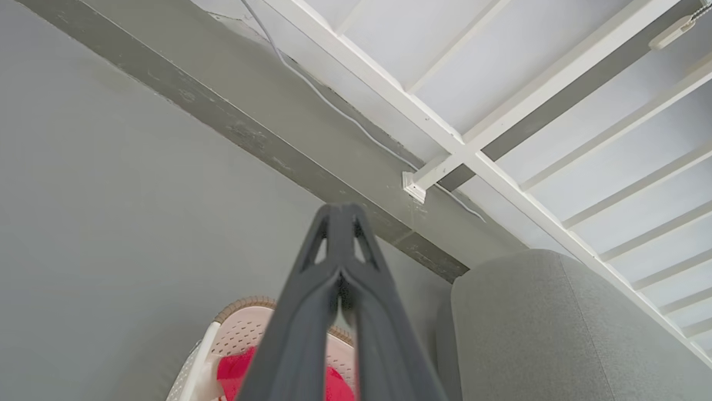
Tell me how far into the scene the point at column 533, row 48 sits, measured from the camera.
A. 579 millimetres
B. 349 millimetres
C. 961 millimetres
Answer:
C. 961 millimetres
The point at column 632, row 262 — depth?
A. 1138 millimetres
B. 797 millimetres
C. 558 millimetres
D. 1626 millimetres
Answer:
A. 1138 millimetres
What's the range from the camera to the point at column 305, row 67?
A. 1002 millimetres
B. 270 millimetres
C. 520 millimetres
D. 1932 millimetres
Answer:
A. 1002 millimetres
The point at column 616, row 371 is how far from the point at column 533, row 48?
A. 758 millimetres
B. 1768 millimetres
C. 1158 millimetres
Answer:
A. 758 millimetres
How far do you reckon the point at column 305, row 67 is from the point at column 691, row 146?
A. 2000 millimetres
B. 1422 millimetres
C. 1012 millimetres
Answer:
C. 1012 millimetres
